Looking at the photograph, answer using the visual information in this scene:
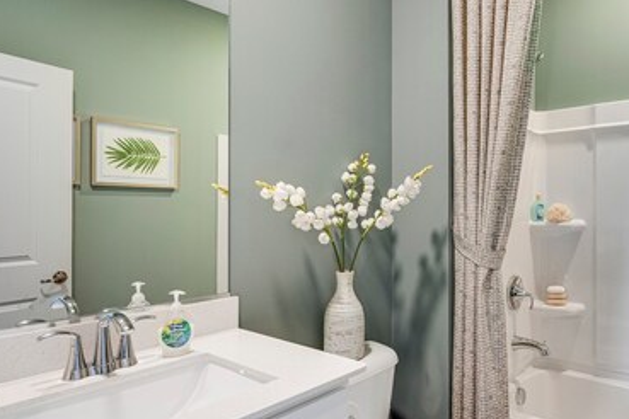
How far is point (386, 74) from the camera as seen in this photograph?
6.48ft

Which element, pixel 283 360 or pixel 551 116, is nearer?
pixel 283 360

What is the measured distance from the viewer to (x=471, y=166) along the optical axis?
5.40ft

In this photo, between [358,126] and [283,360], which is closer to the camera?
[283,360]

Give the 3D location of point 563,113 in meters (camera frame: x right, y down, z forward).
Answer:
(1.35, -0.52, 2.22)

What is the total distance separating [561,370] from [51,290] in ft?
7.44

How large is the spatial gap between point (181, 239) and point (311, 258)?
50 centimetres

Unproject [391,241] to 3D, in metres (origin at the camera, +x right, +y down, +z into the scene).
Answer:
(0.35, 0.14, 1.97)

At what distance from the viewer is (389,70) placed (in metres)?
1.99

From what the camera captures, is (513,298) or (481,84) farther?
(513,298)

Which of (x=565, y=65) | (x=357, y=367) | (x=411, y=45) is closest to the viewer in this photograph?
(x=357, y=367)

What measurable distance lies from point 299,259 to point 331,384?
687 millimetres

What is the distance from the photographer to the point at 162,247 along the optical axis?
4.53ft

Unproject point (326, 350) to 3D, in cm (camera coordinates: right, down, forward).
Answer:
(6, 48, 160)

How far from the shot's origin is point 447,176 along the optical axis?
5.84 ft

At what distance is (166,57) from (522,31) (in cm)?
118

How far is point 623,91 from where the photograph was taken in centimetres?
203

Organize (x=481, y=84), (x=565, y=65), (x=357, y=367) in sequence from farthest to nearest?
(x=565, y=65), (x=481, y=84), (x=357, y=367)

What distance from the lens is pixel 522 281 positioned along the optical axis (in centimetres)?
222

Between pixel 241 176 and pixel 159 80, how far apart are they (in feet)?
1.19

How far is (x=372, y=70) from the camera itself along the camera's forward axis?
1.92m

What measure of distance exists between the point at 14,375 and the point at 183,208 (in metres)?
0.52

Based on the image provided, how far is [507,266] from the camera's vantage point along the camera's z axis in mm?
2097
